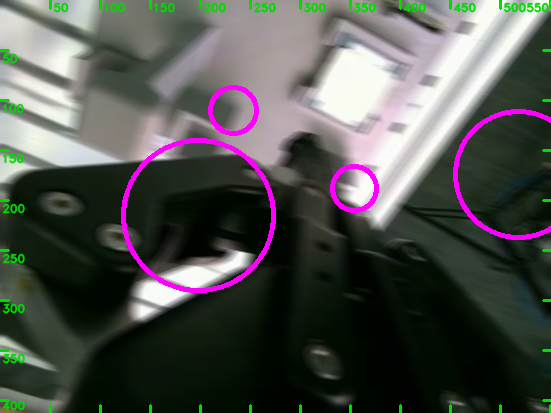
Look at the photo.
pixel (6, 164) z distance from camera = 13.4 inches
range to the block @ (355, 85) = 10.2 inches
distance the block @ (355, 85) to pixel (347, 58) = 0.7 inches
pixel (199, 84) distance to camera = 11.1 inches
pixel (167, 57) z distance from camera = 7.5 inches
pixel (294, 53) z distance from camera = 10.5 inches
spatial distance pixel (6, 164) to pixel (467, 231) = 51.1 inches
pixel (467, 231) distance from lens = 51.5 inches
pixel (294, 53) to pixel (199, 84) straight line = 2.8 inches
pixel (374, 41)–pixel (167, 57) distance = 5.2 inches
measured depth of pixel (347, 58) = 9.9 inches
